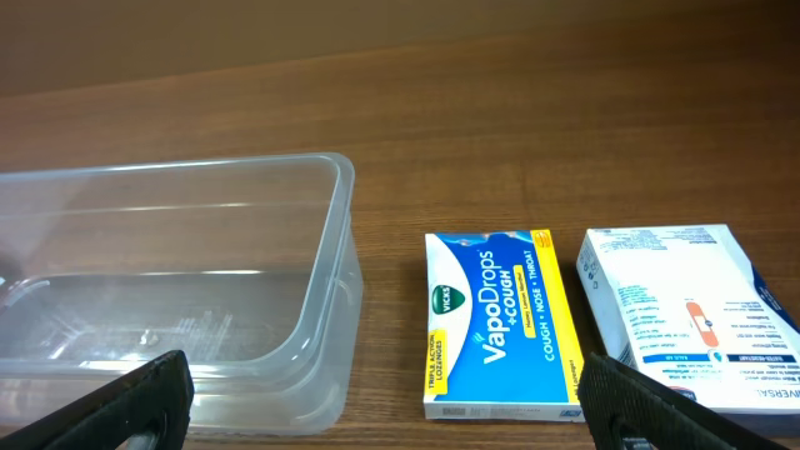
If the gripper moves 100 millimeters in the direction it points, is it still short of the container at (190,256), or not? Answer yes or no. Yes.
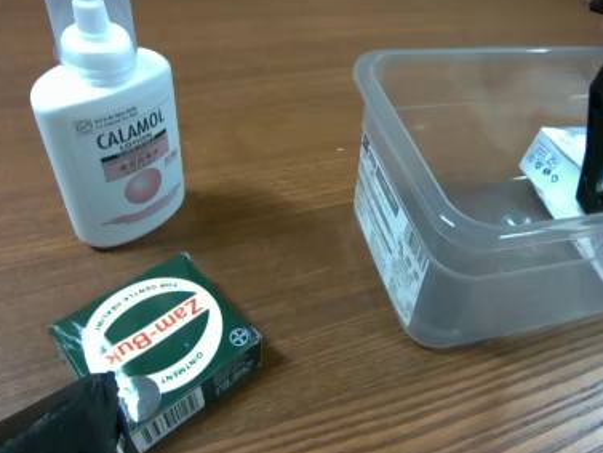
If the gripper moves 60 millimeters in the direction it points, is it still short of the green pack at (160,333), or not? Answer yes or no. Yes.
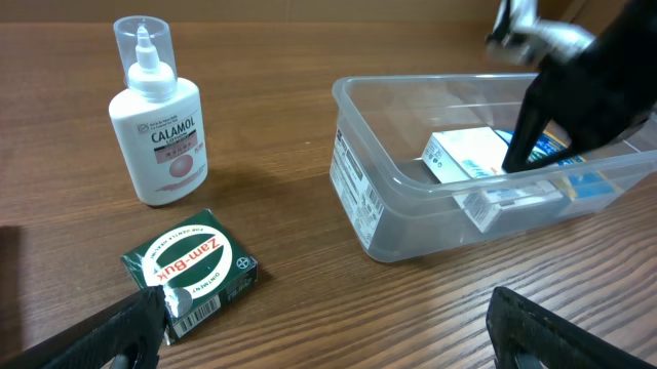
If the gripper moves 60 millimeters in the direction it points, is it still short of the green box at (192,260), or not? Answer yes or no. Yes.
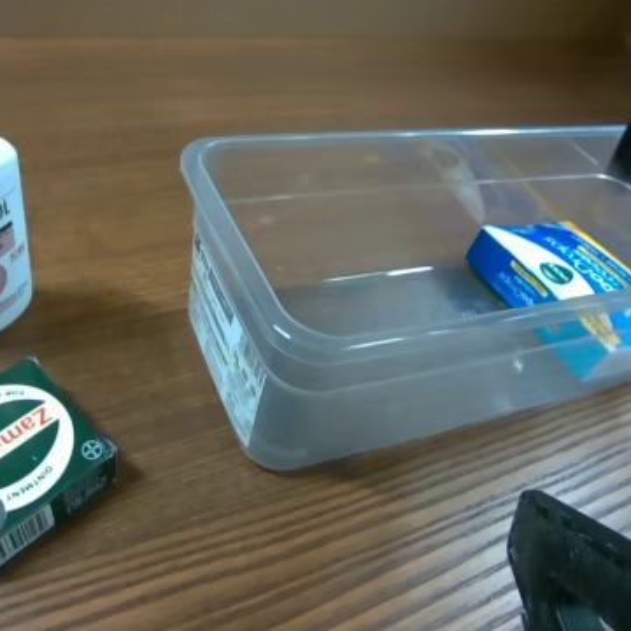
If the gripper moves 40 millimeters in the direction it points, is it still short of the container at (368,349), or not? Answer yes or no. Yes.
